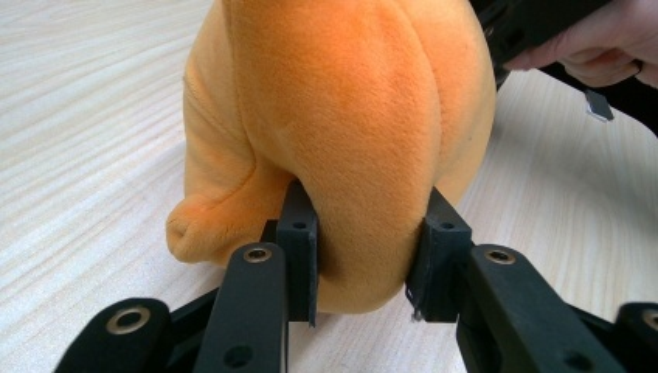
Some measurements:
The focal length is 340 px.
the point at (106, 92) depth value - 195 millimetres
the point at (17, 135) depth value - 163 millimetres
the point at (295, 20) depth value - 70 millimetres
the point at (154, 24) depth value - 250 millimetres
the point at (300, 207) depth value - 84 millimetres
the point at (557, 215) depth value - 222 millimetres
